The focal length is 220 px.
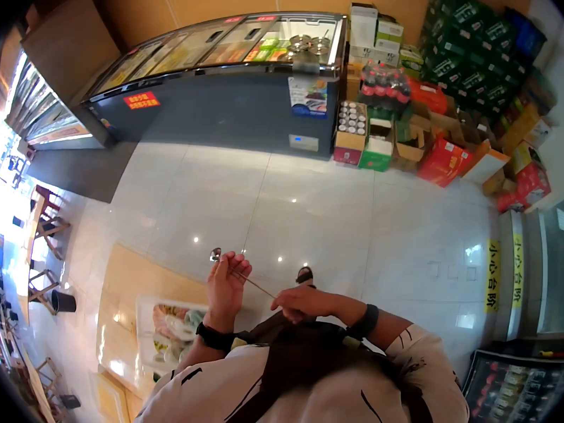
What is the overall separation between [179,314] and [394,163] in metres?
1.591

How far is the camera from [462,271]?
1.234 metres

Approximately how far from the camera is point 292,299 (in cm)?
40.5

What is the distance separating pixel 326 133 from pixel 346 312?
117.9cm

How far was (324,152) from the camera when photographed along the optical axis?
1541mm

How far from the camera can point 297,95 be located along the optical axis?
1.035m

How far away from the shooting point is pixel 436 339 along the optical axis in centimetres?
26.9

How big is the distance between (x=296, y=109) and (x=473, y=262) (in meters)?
1.869

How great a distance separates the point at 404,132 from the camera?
1.244m

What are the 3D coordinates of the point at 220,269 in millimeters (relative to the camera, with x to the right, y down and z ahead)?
(-119, 113, 400)

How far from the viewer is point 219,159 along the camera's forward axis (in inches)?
65.09

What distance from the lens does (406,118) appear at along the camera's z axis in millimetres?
1245

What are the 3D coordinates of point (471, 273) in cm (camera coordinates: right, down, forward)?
(159.5, 55.2, 125.0)

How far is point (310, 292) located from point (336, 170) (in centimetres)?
140.6

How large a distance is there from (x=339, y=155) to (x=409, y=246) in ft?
2.775

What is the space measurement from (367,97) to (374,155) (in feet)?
1.500

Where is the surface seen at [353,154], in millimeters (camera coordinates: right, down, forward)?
(520, -411, 1478)

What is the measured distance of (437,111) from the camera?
128.0 centimetres
